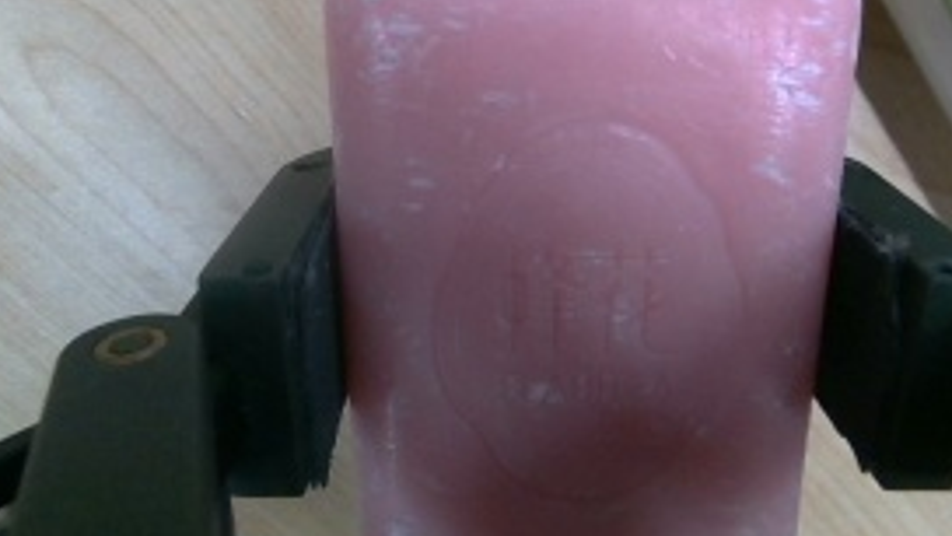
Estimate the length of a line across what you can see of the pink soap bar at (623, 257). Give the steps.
Physical size ≈ 5.1 cm
Edges: (341, 257), (827, 257)
Size in pixels = 827 - 341 = 486 px
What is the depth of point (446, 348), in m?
0.080
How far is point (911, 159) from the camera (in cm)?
15.3
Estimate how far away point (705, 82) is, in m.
0.072
